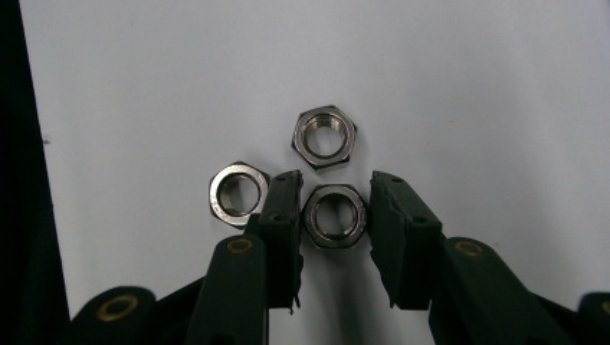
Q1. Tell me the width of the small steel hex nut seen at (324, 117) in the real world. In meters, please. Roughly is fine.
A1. 0.02 meters.

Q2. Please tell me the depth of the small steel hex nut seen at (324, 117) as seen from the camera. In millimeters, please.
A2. 109 millimeters.

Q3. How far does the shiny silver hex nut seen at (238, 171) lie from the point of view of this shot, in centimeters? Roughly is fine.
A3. 11 centimeters.

